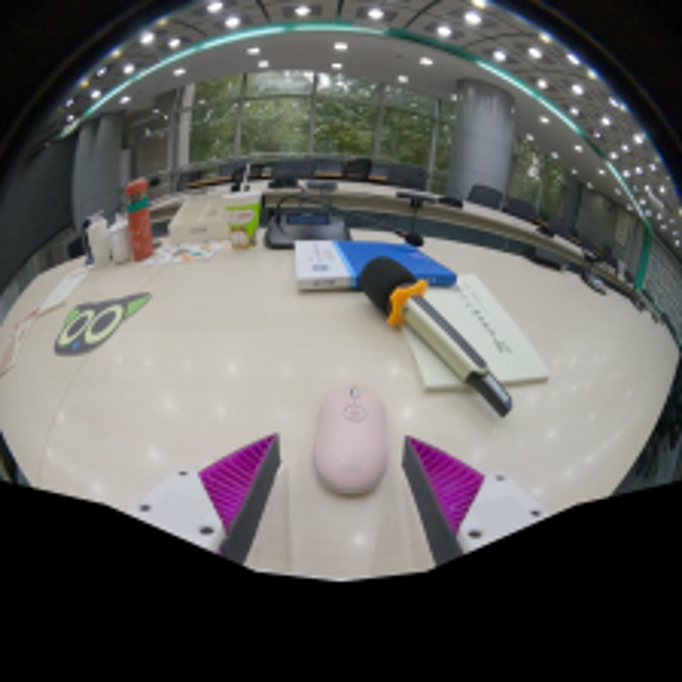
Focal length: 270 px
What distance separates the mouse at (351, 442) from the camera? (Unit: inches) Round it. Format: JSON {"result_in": 7}
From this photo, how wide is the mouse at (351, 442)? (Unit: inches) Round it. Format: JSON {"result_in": 2}
